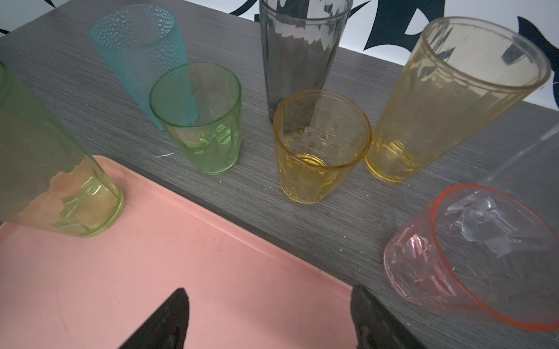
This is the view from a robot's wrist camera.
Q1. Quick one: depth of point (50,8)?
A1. Maybe 46 centimeters.

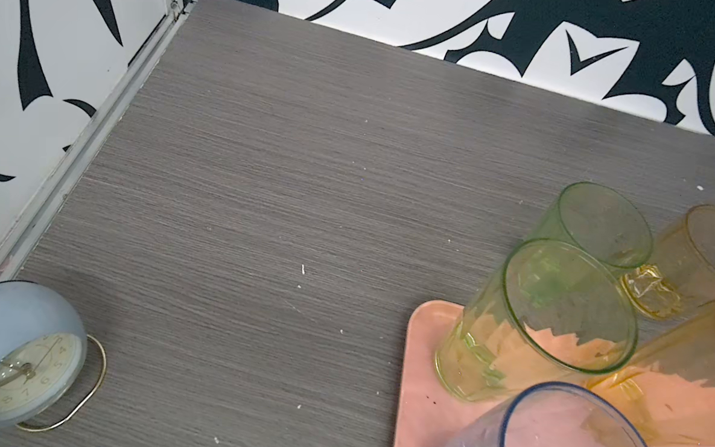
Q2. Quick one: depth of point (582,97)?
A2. Maybe 68 centimeters.

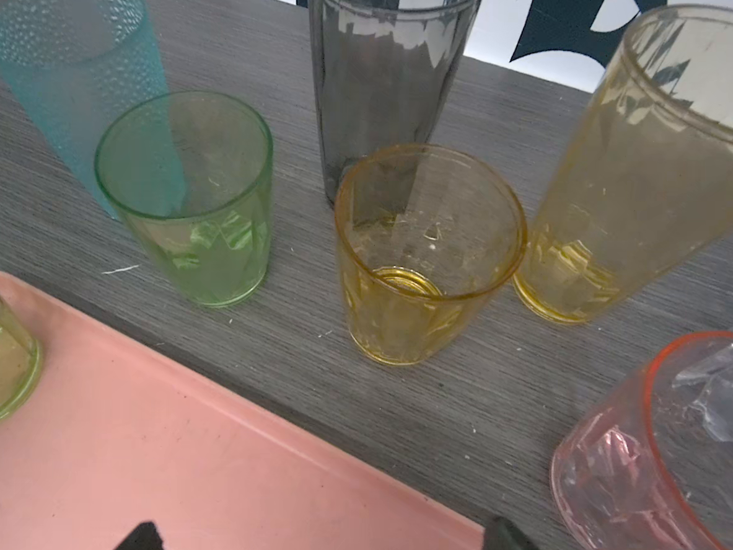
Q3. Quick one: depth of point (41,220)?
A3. Maybe 27 centimeters.

